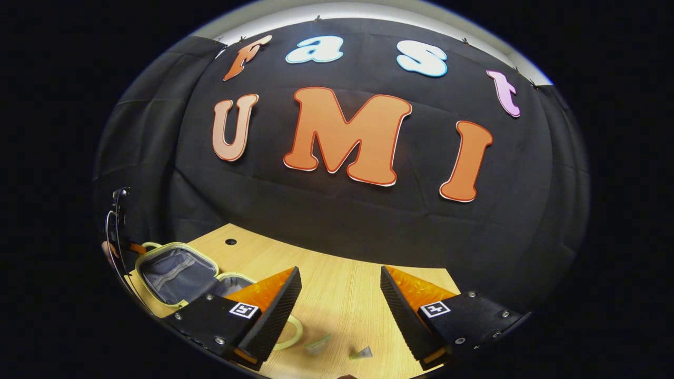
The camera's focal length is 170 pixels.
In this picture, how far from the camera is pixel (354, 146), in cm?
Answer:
about 45.6 centimeters
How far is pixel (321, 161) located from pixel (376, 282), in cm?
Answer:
about 50.0 centimeters
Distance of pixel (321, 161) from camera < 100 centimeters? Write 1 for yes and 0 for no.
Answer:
1
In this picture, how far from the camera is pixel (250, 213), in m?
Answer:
about 0.612 meters
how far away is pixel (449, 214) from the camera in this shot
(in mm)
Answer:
about 468 millimeters
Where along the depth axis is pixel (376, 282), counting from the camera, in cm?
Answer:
about 51.4 centimeters
